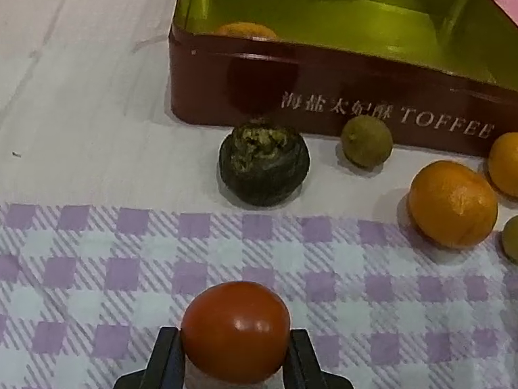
Suppose two copies of the metal tin seen at (x=399, y=40) slid sideways at the same speed in opposite directions. Which way, left or right, is the one that exits the photo last going?
[1] left
[2] right
=> 1
With a gradient filter shading the upper part of the frame, which of the small red tomato seen at (x=234, y=327) or the dark wrinkled fruit seen at (x=261, y=159) receives heavier shading?
[1] the small red tomato
[2] the dark wrinkled fruit
=> 2
